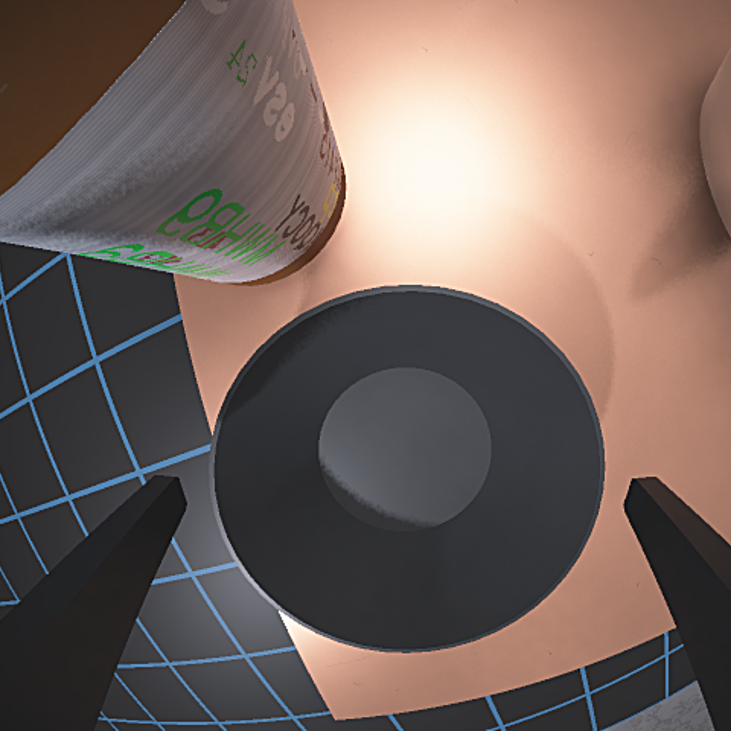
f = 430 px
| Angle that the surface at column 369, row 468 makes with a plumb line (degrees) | 90 |
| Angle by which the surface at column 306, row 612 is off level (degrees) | 62 |
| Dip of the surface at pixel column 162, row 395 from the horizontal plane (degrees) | 0 |
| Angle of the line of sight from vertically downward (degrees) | 7 |
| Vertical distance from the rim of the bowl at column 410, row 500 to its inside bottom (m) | 0.038 |
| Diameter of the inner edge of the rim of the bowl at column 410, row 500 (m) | 0.102 |
